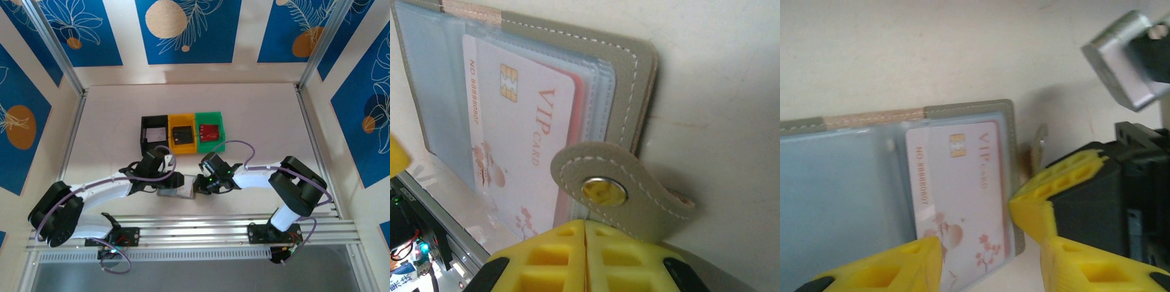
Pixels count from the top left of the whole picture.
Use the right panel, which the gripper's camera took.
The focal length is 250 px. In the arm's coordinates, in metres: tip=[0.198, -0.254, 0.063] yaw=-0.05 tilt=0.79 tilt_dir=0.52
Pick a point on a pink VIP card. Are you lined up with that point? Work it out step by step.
Pink VIP card: at (961, 193)
Spot straight below the gripper: (936, 221)
Error right in the image: about 0.015 m
Error up in the image: about 0.012 m
Image right, in the arm's axes = (cos(yaw), sin(yaw)) = (cos(-0.05), sin(-0.05)) = (0.999, -0.050)
Image up, in the arm's axes = (-sin(yaw), cos(yaw)) = (0.050, 0.999)
Move = error right * image right + error up * image up = 0.015 * (0.999, -0.050) + 0.012 * (0.050, 0.999) = (0.016, 0.011) m
New position = tip + move = (0.198, -0.254) + (0.016, 0.011) = (0.214, -0.243) m
Distance to move = sqrt(0.016^2 + 0.011^2) = 0.019 m
Lined up (within 0.02 m)? 0.019 < 0.02, so yes
